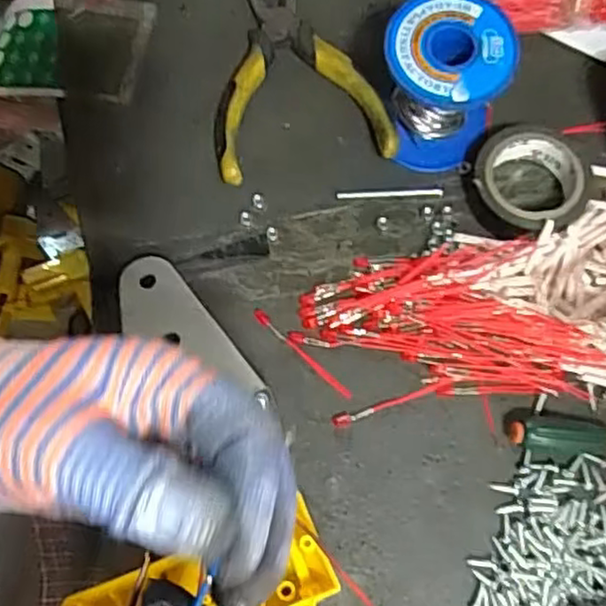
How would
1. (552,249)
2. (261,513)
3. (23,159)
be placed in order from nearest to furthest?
(261,513) < (552,249) < (23,159)

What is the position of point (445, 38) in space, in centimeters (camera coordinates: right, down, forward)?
(6.9, -12.6, 34.2)

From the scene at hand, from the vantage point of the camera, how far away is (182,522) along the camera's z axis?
0.17m

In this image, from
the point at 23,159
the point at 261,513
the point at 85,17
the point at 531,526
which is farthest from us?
the point at 23,159

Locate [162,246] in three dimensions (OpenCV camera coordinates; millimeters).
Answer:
(-75, -29, 362)

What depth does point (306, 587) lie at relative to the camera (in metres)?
0.29

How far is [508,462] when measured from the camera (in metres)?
0.32

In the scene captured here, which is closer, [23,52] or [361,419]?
[361,419]

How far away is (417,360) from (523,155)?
134 mm

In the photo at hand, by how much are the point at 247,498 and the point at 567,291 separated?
235 millimetres

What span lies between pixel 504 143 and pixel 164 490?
276 millimetres

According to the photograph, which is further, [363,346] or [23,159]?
[23,159]

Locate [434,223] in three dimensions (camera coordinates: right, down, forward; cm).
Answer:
(7.1, -4.1, 36.9)

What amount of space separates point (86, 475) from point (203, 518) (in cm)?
3.4

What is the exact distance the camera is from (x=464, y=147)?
0.38m

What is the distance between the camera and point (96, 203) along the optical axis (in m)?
0.37

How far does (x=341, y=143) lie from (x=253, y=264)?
88 mm

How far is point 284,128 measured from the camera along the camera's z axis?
15.41 inches

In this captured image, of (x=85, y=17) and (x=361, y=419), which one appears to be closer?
(x=361, y=419)

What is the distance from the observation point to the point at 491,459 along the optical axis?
1.066ft

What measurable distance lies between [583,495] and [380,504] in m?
0.10

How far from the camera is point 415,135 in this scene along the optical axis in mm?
383

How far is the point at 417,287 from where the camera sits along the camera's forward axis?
34.6 centimetres
